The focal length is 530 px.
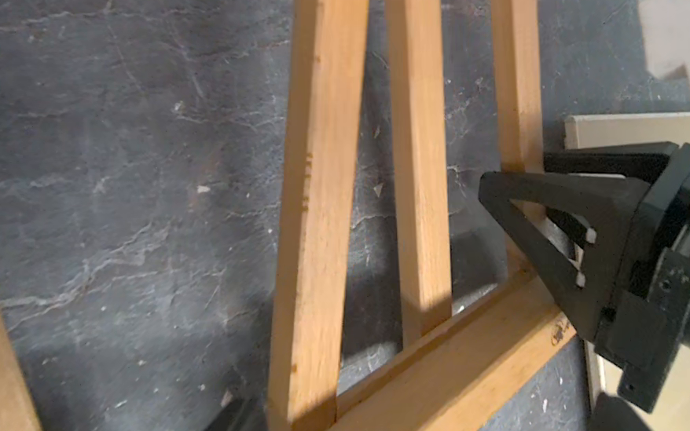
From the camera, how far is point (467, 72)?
0.27 meters

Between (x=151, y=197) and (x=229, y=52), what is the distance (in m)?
0.06

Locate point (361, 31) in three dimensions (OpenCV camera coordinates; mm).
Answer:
(5, -50, 147)

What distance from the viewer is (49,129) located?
0.17 m

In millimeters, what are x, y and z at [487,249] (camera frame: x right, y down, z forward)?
(77, 16, 274)

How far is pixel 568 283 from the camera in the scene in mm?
218

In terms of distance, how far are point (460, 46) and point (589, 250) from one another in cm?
11.9

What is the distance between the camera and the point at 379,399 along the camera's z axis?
19.2cm

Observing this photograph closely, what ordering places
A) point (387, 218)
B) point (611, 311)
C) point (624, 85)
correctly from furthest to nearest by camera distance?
1. point (624, 85)
2. point (387, 218)
3. point (611, 311)

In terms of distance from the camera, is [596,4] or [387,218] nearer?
[387,218]

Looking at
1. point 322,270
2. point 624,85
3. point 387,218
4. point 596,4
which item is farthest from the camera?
point 624,85

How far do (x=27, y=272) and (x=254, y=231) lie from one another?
0.07 m

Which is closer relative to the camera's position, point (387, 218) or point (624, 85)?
point (387, 218)

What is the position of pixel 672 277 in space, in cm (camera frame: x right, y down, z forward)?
(11.2, 2.0, 17.0)

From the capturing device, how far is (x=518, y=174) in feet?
0.74

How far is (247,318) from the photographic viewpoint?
0.20m

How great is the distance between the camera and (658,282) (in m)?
0.17

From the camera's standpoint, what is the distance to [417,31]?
0.604 ft

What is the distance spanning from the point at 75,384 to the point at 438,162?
0.438ft

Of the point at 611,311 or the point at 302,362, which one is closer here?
the point at 302,362

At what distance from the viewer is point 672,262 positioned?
171mm

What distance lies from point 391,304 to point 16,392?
13.5 cm

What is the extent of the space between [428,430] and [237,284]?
0.08 metres
